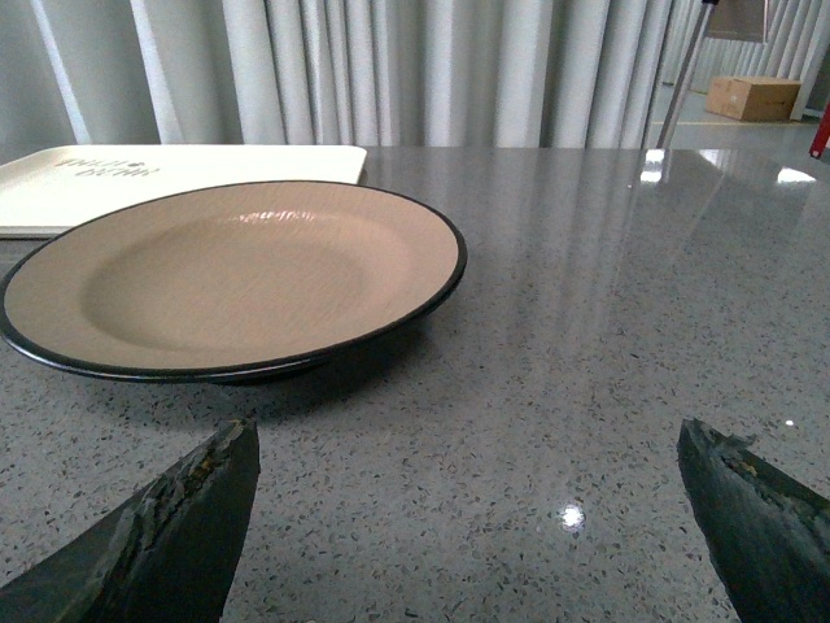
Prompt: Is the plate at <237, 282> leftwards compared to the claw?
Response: yes

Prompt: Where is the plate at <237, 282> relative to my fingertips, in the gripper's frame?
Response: left: 11.0 cm, then down: 6.1 cm, then forward: 19.1 cm

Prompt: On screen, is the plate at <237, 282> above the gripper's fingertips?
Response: yes

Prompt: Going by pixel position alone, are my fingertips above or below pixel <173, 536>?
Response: above

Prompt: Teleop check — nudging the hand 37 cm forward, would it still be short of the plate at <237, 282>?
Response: no

